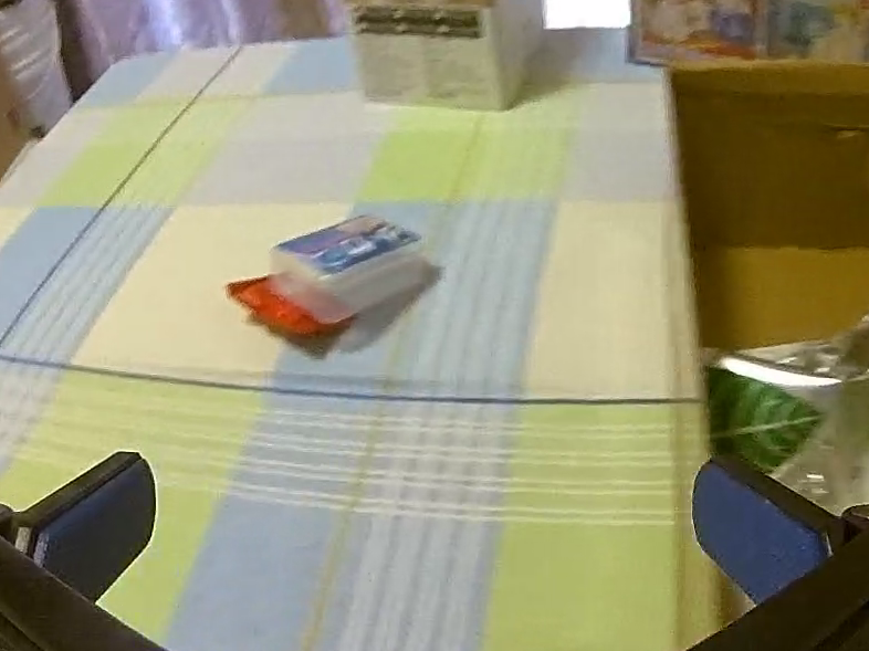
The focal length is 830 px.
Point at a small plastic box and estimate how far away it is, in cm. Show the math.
Pixel: (356, 263)
Endpoints: (280, 293), (421, 242)
Size in pixels = √((421 − 280)² + (293 − 242)²) = 150 px
Actual size ≈ 8.8 cm
Distance = focal length × actual size / size in pixels = 830 × 8.8 / 150 = 48.7 cm
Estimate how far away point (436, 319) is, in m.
0.483
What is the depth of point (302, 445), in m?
0.425
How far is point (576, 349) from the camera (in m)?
0.447
